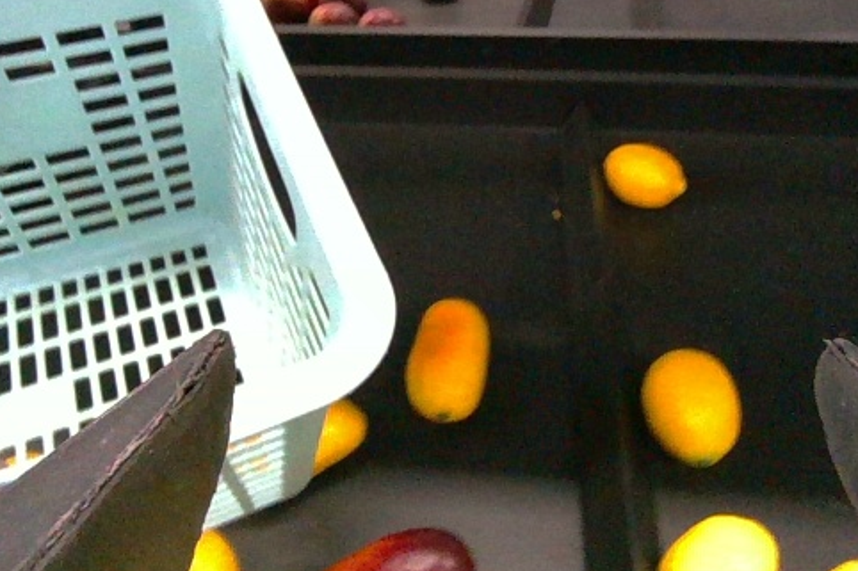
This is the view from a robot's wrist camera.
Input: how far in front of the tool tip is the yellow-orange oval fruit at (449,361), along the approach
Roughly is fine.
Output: 32 centimetres
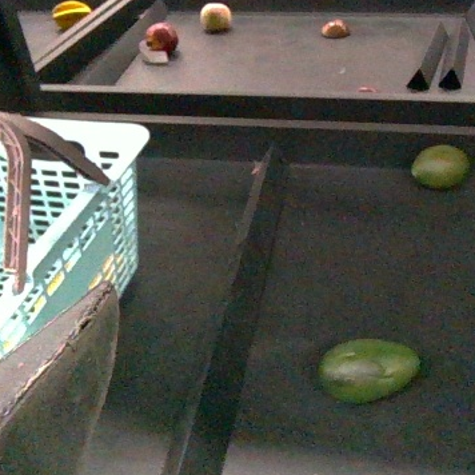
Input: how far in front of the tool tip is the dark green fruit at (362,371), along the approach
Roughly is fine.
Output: 28 centimetres
